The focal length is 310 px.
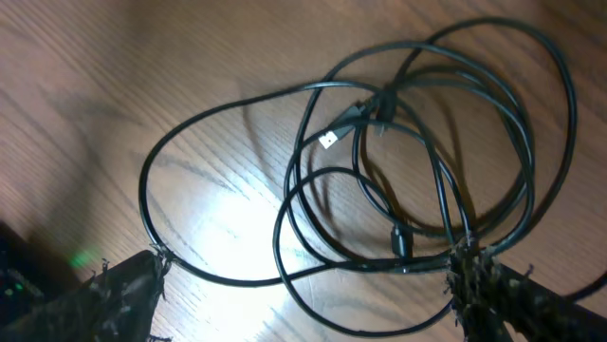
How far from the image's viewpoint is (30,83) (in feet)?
1.004

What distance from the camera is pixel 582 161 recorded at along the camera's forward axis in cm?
21.3

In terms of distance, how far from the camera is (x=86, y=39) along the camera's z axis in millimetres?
287

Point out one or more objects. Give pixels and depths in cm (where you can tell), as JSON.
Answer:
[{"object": "black cables", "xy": [446, 142]}, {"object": "small plug", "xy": [331, 140], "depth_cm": 24.6}]

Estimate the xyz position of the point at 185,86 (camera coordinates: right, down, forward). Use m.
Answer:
(-0.102, -0.073, 0.271)

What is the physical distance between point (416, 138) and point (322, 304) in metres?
0.160

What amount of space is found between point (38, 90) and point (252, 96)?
0.228 m

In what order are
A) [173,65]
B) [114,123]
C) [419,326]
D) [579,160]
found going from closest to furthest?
[579,160]
[419,326]
[173,65]
[114,123]

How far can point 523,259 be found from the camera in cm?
22.9

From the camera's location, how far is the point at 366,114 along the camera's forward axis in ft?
0.777

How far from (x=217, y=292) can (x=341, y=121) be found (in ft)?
0.636

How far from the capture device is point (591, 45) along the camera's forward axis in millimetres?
205

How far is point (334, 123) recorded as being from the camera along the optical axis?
0.801 feet

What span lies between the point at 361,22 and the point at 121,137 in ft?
0.781

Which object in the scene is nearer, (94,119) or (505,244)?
(505,244)

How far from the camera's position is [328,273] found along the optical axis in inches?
10.32

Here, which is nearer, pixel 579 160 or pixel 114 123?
pixel 579 160

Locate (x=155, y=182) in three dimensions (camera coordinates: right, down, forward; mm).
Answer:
(-137, 12, 288)
